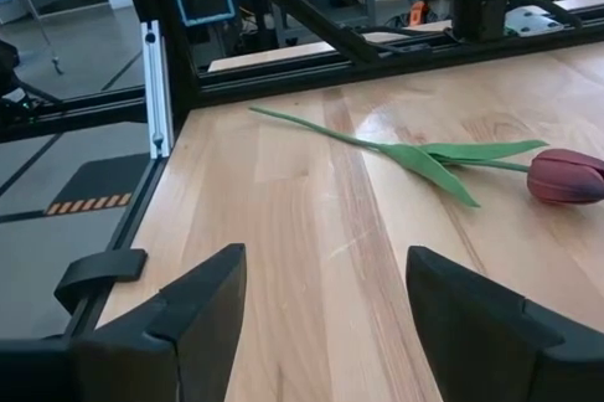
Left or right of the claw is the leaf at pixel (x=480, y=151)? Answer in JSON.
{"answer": "right"}
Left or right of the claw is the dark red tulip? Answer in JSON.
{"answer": "right"}
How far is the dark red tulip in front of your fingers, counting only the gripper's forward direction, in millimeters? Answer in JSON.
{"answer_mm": 129}
